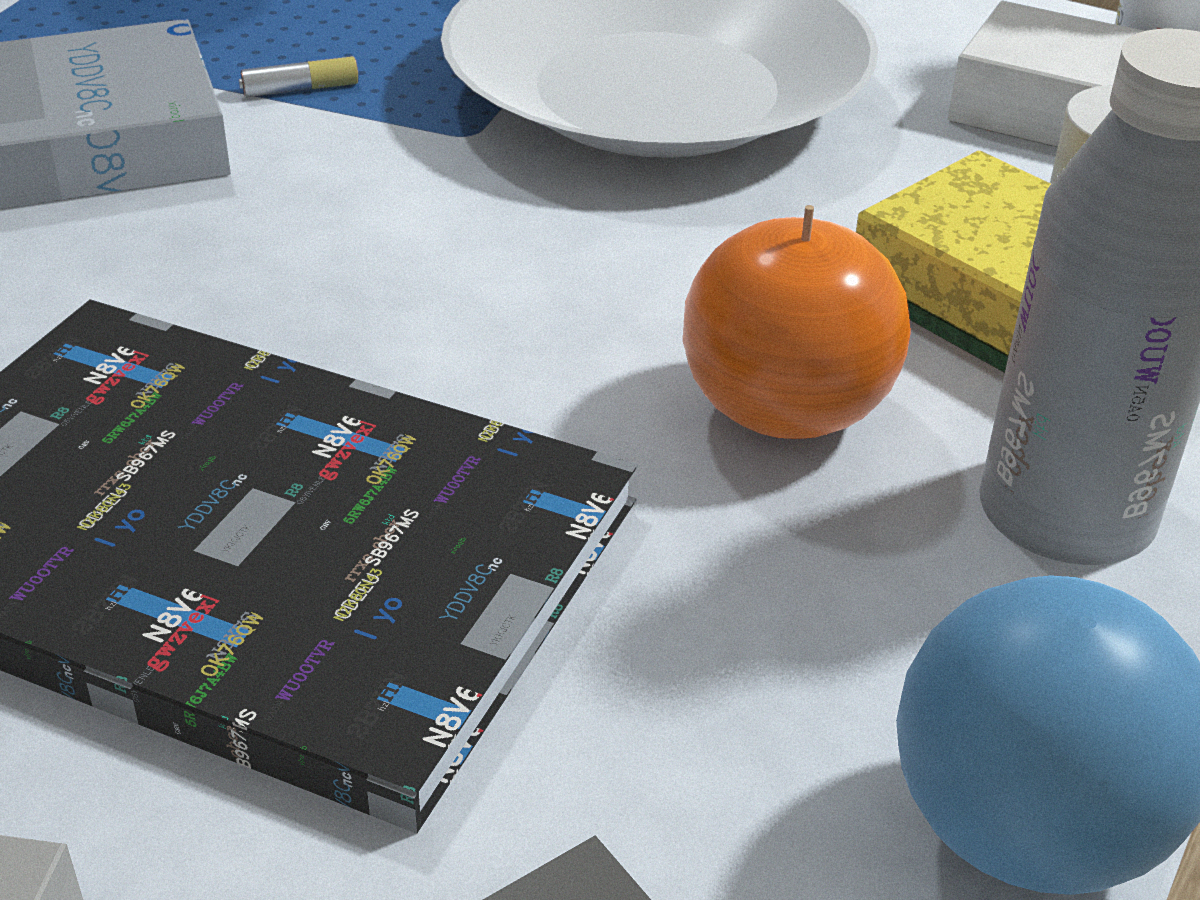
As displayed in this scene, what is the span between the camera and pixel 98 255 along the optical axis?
548 millimetres

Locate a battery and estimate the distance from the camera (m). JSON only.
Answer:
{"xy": [298, 76], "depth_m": 0.633}

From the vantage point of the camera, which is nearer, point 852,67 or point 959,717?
point 959,717

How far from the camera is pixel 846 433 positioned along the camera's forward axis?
48.3cm

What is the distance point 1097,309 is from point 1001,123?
0.812 feet

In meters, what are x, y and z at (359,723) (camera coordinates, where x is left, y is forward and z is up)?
(0.055, 0.375, -0.062)

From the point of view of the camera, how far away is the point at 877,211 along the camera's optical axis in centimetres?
52.4

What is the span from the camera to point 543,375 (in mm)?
501

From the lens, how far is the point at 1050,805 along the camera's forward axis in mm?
321

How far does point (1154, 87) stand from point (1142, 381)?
0.242ft

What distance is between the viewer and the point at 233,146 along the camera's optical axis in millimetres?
606

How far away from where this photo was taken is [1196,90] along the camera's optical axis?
1.192ft

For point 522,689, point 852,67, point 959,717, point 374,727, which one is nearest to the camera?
point 959,717

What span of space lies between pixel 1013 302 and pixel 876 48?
17.2cm

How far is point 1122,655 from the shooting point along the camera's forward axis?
0.325 m

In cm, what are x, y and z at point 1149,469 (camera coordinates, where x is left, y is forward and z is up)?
(-14.1, 42.2, -0.5)

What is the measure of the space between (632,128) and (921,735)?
33.2 centimetres

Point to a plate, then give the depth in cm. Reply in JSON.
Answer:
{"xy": [662, 67], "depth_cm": 65.3}

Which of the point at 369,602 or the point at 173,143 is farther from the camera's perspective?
the point at 173,143
